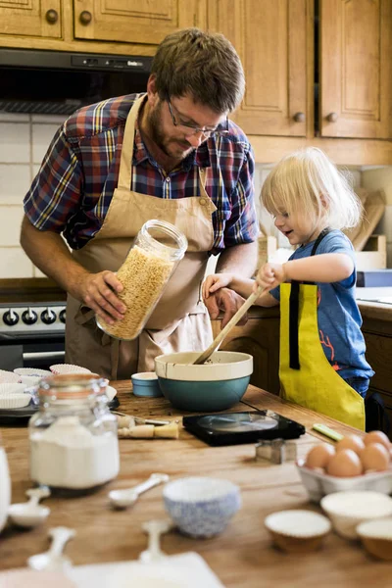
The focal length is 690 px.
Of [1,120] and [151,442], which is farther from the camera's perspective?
[1,120]

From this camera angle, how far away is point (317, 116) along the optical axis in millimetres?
2961

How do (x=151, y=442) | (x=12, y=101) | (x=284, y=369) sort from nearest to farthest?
1. (x=151, y=442)
2. (x=284, y=369)
3. (x=12, y=101)

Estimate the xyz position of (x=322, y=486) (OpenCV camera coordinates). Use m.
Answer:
(0.14, 0.21, 0.74)

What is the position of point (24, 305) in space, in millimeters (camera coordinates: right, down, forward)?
(-601, 39, 2414)

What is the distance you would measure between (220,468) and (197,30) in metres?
0.94

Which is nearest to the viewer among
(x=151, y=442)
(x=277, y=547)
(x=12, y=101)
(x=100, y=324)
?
(x=277, y=547)

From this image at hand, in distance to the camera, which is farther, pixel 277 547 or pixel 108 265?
pixel 108 265

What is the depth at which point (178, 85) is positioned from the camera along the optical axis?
4.48 ft

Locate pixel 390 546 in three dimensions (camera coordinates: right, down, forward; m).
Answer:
(0.17, 0.22, 0.61)

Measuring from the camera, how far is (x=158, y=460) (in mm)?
921

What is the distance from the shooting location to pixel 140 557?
62 centimetres

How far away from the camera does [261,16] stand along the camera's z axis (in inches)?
112

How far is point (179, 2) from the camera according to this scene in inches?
107

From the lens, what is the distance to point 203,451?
96 cm

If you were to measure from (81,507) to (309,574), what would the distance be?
0.90 feet

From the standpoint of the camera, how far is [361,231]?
316cm

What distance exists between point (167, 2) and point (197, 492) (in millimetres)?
2401

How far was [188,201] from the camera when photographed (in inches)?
64.4

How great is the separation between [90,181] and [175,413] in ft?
2.15

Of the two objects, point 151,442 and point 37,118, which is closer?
point 151,442

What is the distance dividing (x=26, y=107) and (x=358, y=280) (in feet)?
4.87

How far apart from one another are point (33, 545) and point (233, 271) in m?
1.14
